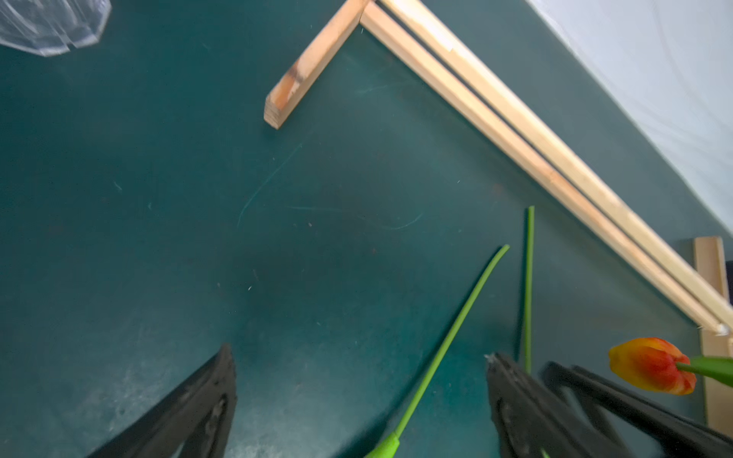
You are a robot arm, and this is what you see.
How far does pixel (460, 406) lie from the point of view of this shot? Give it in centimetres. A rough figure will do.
19
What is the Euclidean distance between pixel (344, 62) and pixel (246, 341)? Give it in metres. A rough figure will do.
0.21
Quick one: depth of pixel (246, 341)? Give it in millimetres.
149
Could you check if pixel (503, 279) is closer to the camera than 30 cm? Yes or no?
yes
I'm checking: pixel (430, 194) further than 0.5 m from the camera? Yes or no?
no
